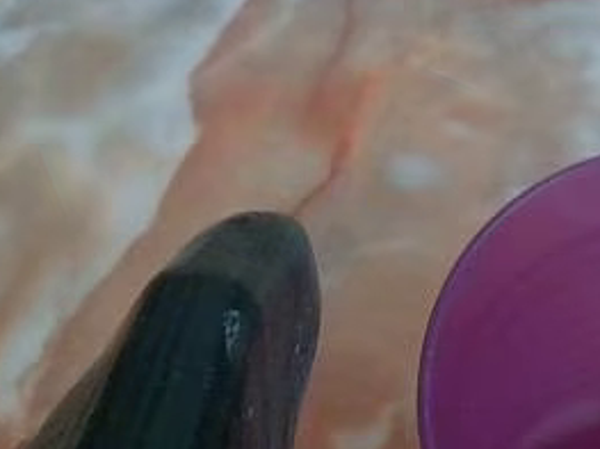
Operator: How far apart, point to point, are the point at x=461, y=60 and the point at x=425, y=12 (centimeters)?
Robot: 2.1
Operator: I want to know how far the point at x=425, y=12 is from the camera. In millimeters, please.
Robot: 259
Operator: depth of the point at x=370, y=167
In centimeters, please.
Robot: 23.4
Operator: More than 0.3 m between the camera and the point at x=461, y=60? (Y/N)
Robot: N
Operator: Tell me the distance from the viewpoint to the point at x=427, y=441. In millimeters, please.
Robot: 114
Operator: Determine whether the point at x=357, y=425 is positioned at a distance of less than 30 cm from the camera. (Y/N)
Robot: Y
